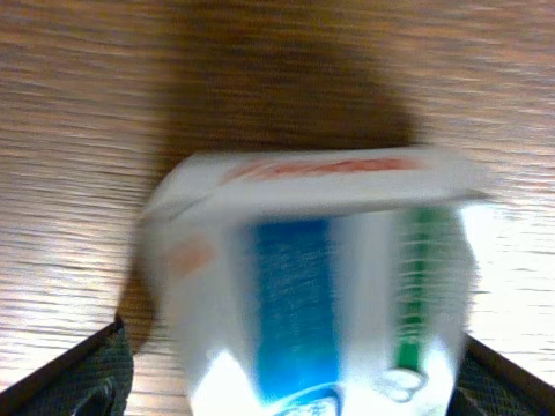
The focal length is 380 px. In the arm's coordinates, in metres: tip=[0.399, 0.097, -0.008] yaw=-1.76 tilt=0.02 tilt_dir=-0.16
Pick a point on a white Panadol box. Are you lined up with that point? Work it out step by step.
White Panadol box: at (309, 258)
Spot straight below the gripper: (275, 332)
Error right in the image ≈ 0.005 m
Error up in the image ≈ 0.038 m
Image right, in the arm's axes = (cos(yaw), sin(yaw)) = (cos(-1.76), sin(-1.76)) = (-0.188, -0.982)
Image up, in the arm's axes = (-sin(yaw), cos(yaw)) = (0.982, -0.188)
Move = error right * image right + error up * image up = 0.005 * (-0.188, -0.982) + 0.038 * (0.982, -0.188) = (0.036, -0.012) m
Target = tip + move = (0.399, 0.097) + (0.036, -0.012) = (0.435, 0.085) m
Distance to move = sqrt(0.036^2 + (-0.012)^2) = 0.038 m
Lined up (within 0.02 m)? 0.038 >= 0.02, so no
